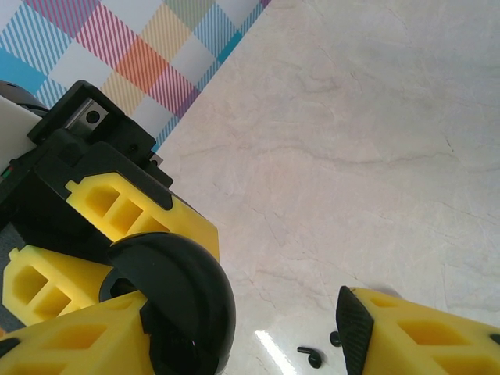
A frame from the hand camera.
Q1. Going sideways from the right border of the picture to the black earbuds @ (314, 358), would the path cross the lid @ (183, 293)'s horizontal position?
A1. No.

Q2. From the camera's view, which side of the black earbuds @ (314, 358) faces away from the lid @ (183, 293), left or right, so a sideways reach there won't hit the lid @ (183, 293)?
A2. Right.

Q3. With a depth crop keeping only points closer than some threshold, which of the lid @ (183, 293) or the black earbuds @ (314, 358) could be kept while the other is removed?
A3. The lid.

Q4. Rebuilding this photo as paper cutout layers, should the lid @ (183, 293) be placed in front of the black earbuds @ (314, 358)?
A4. Yes.

